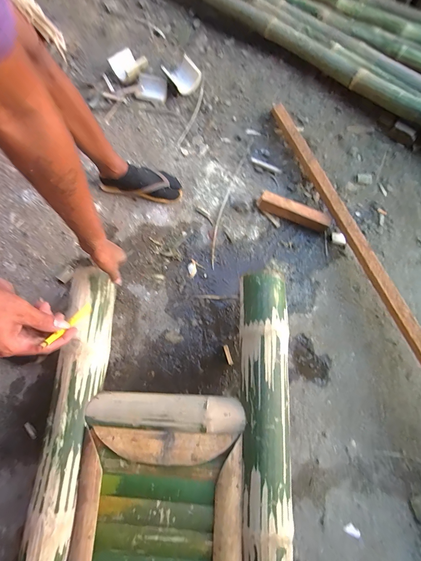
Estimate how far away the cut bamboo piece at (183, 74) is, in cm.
94.3
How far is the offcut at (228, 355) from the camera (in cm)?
68.6
